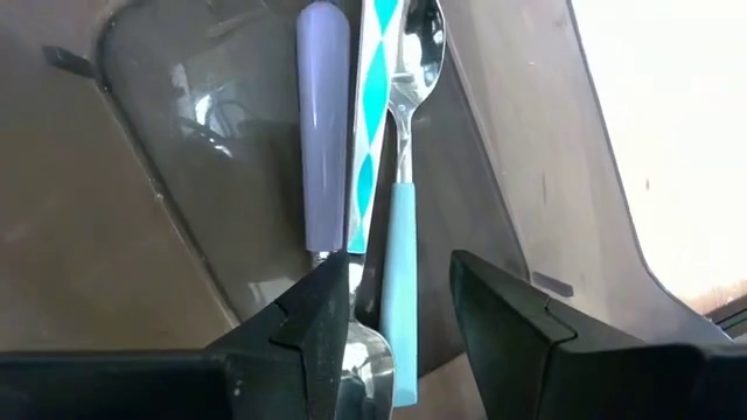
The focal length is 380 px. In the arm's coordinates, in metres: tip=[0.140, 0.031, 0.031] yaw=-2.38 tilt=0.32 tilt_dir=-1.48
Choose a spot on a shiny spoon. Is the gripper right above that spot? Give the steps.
Shiny spoon: pixel (424, 36)
Going straight down, the gripper lands at: (377, 243)
Gap right in the picture ≈ 0.016 m
Gap up in the picture ≈ 0.077 m
Picture right, in the arm's axes = (cos(yaw), sin(yaw)) = (cos(-2.38), sin(-2.38)) = (-0.724, -0.690)
Picture up, in the arm's axes = (-sin(yaw), cos(yaw)) = (0.690, -0.724)
Move = gap right * picture right + gap up * picture up = 0.016 * (-0.724, -0.690) + 0.077 * (0.690, -0.724) = (0.042, -0.067) m
Target = tip + move = (0.140, 0.031) + (0.042, -0.067) = (0.182, -0.036) m
Length of the move = sqrt(0.042^2 + (-0.067)^2) = 0.079 m
Lined up (within 0.02 m)? 0.079 >= 0.02, so no
